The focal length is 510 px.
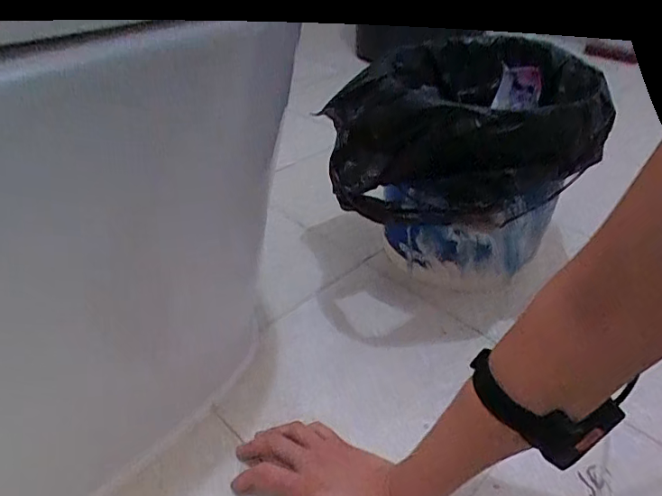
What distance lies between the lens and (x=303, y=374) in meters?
0.597

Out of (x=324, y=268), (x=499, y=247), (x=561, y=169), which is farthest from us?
(x=324, y=268)

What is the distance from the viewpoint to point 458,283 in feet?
2.261

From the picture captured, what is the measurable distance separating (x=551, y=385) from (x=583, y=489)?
202 mm

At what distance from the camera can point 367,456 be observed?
47.1 cm

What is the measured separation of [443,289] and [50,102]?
53.3 centimetres

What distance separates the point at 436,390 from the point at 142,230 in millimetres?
361

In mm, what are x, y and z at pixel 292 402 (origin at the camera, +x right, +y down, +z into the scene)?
(-42, 171, 564)

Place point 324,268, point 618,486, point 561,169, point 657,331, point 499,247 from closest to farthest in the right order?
point 657,331 → point 618,486 → point 561,169 → point 499,247 → point 324,268

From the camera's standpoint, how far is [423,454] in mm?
436

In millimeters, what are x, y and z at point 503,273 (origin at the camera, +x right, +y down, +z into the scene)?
(232, 35, 688)

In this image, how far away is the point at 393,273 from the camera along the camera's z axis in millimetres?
745

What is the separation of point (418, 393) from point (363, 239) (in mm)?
305

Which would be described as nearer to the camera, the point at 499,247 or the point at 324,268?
the point at 499,247

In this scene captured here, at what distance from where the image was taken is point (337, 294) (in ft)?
2.354

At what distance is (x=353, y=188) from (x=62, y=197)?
1.075 ft

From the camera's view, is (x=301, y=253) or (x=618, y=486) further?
(x=301, y=253)

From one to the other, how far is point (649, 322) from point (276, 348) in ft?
1.341

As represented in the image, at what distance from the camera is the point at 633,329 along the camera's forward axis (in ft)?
1.111

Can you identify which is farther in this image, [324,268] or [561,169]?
[324,268]

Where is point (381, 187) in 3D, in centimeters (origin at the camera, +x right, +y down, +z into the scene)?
(6.2, -7.5, 62.8)

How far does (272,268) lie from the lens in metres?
0.724

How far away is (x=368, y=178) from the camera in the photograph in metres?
0.632
